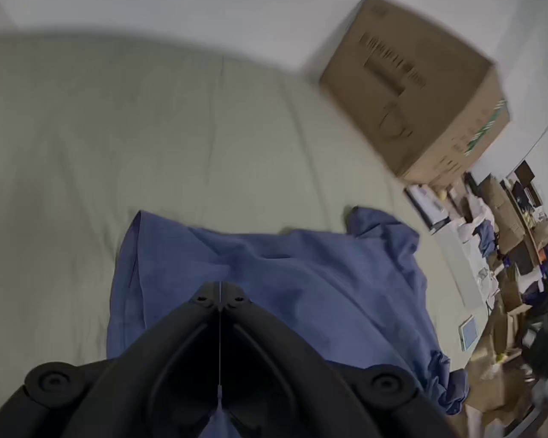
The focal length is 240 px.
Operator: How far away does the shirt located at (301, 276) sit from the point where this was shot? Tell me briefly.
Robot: From the viewpoint of this photo, the shirt located at (301, 276) is 12.1 inches away.
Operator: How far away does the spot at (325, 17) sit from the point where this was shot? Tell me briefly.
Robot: From the viewpoint of this photo, the spot at (325, 17) is 28.9 inches away.
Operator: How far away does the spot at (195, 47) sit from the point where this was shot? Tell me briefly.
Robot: From the viewpoint of this photo, the spot at (195, 47) is 24.6 inches away.
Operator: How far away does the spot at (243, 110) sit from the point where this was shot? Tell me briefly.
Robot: From the viewpoint of this photo, the spot at (243, 110) is 19.7 inches away.
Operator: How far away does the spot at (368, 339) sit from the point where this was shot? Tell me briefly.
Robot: From the viewpoint of this photo, the spot at (368, 339) is 12.9 inches away.
